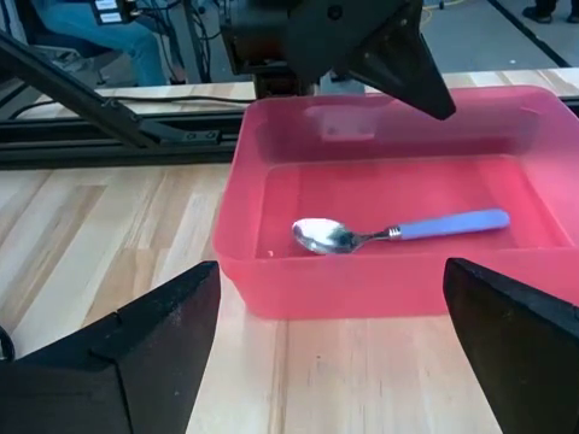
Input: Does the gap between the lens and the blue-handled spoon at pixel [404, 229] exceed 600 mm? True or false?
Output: False
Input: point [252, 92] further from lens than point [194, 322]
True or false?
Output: True
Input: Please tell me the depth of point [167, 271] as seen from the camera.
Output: 293 mm.
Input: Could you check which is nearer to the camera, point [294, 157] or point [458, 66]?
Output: Point [294, 157] is closer to the camera.
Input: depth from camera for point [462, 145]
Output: Close to 355 mm.
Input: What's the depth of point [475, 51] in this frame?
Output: It's about 2617 mm away.
